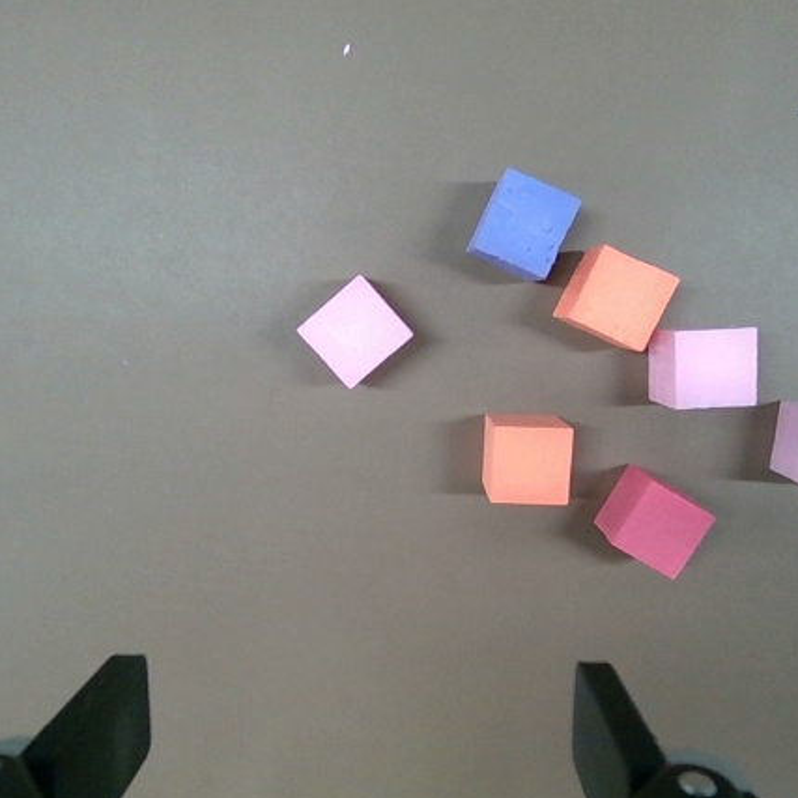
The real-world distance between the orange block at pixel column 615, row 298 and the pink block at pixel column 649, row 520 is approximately 174mm.
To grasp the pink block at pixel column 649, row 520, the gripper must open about 76mm.
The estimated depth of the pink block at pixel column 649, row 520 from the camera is 564mm.
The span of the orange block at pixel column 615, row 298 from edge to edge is 72mm.
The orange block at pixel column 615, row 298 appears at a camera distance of 536mm.
